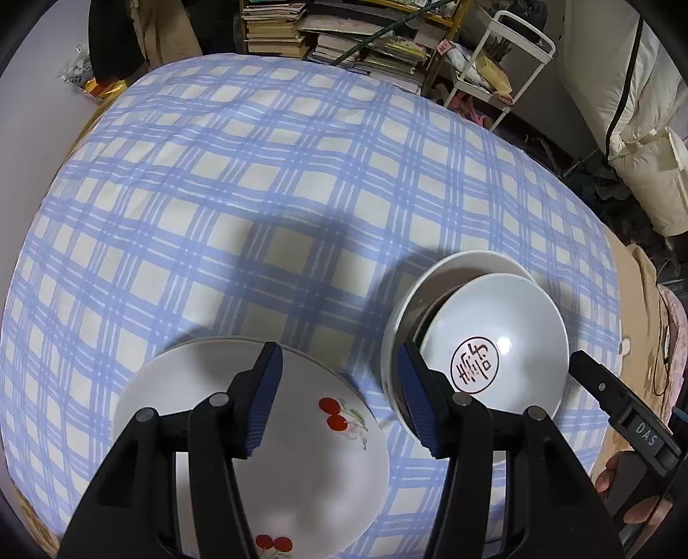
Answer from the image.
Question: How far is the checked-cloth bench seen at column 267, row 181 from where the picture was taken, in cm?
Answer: 20.6

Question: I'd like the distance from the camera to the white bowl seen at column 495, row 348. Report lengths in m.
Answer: 0.163

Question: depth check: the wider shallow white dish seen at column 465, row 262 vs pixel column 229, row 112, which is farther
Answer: pixel column 229, row 112

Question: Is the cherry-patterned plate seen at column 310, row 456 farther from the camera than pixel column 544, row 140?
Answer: No.

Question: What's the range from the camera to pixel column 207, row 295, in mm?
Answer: 177

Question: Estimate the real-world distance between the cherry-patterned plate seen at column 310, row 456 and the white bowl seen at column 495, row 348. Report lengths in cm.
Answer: 15.1

